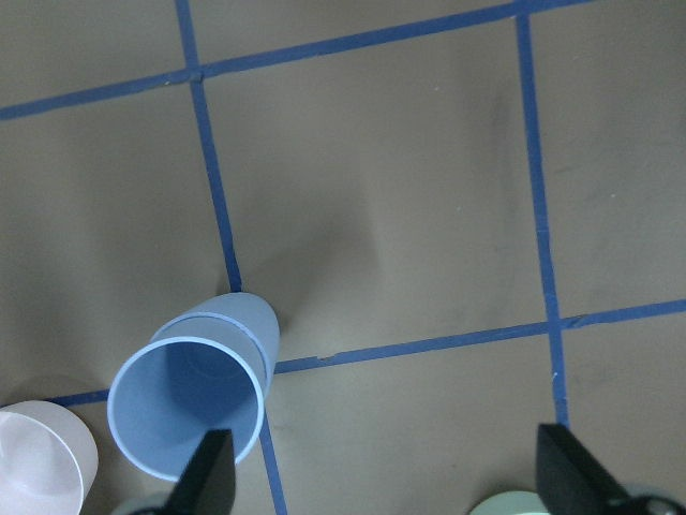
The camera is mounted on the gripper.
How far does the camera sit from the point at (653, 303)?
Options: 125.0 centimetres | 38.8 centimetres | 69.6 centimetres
38.8 centimetres

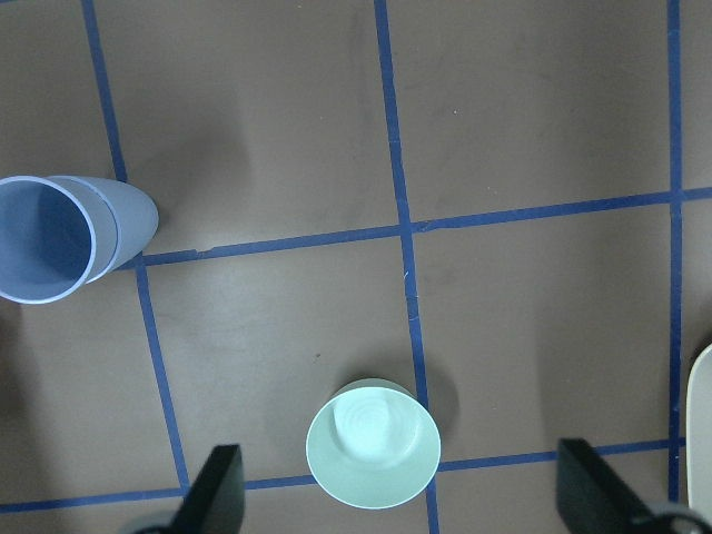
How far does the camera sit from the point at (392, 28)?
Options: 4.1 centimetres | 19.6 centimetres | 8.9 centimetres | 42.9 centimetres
42.9 centimetres

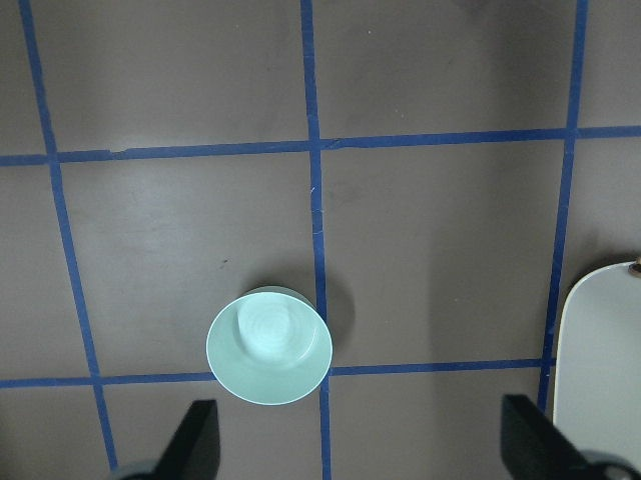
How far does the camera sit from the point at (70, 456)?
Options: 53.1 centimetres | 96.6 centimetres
53.1 centimetres

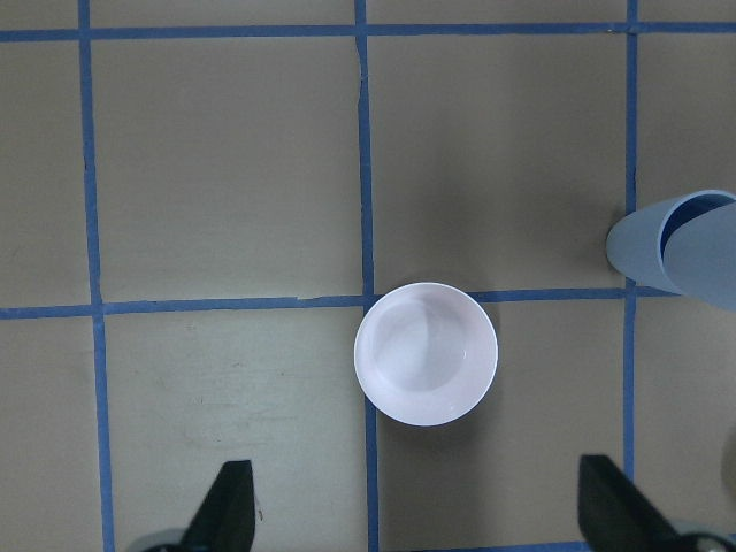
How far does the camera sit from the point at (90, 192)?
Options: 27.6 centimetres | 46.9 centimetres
46.9 centimetres

